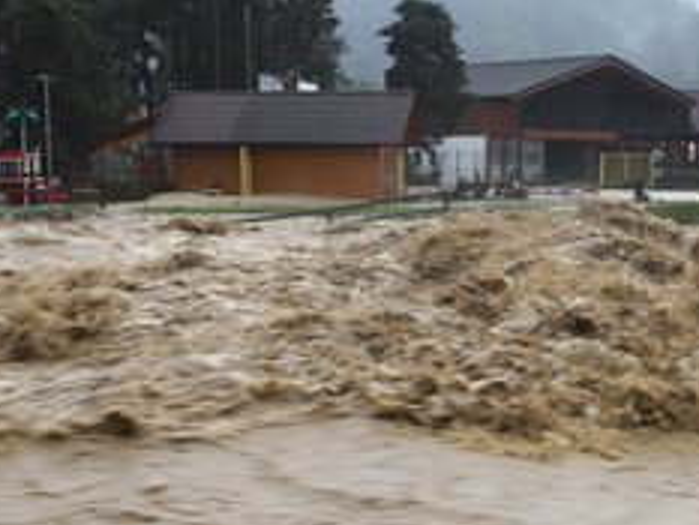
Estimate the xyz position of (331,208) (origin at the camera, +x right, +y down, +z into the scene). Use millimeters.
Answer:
(-516, -1685, 36678)

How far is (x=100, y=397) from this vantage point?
294 inches

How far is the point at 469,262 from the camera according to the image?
42.9ft

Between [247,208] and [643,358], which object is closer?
[643,358]

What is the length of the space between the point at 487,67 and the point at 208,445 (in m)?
62.5

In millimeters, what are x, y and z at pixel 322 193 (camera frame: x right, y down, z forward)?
(-931, -2518, 42959)

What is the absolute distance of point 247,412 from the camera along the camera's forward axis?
728 cm

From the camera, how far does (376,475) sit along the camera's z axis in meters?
6.20

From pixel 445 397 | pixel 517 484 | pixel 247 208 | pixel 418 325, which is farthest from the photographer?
pixel 247 208

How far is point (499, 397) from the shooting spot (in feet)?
24.3

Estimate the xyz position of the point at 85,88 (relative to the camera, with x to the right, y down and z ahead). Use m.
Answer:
(-9.97, -6.64, 45.58)

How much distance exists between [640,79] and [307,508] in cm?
5732

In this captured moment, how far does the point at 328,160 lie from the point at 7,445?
36507mm

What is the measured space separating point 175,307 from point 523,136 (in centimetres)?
4963

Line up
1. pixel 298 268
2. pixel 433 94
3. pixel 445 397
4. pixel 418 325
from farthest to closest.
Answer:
pixel 433 94 > pixel 298 268 > pixel 418 325 > pixel 445 397

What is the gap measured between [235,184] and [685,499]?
127 ft

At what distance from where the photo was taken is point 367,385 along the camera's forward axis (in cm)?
773

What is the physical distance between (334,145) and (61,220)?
49.9 feet

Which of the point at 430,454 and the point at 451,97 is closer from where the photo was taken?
the point at 430,454

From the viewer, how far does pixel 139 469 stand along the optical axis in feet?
20.5

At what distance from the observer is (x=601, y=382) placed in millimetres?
7664

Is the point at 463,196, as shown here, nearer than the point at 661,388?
No

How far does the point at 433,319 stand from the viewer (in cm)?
959
